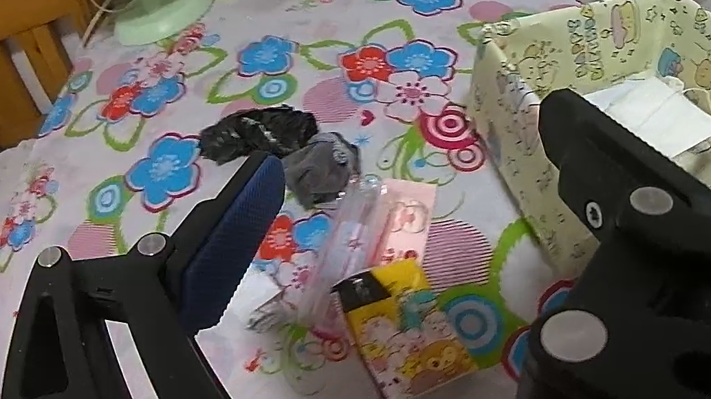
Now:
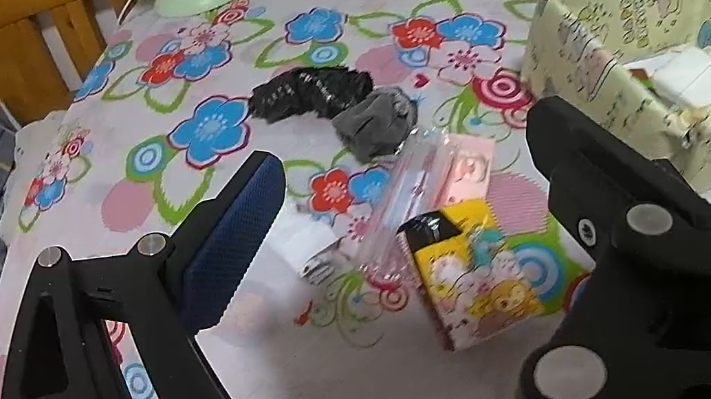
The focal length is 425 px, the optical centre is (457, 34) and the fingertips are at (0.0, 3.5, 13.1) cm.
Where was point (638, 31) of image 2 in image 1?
[591, 64]
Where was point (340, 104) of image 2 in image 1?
[283, 148]
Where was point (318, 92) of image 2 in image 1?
[262, 135]
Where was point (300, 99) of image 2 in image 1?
[245, 143]
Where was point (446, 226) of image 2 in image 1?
[377, 289]
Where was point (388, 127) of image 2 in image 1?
[326, 177]
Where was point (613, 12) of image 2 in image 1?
[563, 47]
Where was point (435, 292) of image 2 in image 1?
[367, 352]
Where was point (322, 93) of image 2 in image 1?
[266, 136]
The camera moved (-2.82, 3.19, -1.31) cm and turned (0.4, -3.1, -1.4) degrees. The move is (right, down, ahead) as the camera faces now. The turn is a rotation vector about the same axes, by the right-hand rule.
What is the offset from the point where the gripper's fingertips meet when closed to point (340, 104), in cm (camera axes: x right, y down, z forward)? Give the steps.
Match in image 1: (283, 148)
Lens distortion: too large to triangulate
Depth by eye ≈ 31.5 cm
Right of the camera ≈ -9.1 cm
Down from the camera ≈ 5.4 cm
Offset = (right, down, depth) − fingertips = (-9.1, 5.4, 31.5) − (0.0, 3.5, 13.1) = (-9.1, 1.9, 18.4) cm
Would closing now pinch that exact spot? no
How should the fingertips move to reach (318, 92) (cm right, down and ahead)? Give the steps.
Match in image 1: (262, 135)
Lens distortion: too large to triangulate
Depth by eye ≈ 31.8 cm
Right of the camera ≈ -10.9 cm
Down from the camera ≈ 4.5 cm
Offset = (right, down, depth) − fingertips = (-10.9, 4.5, 31.8) − (0.0, 3.5, 13.1) = (-10.9, 1.0, 18.7) cm
Would closing now pinch that exact spot? no
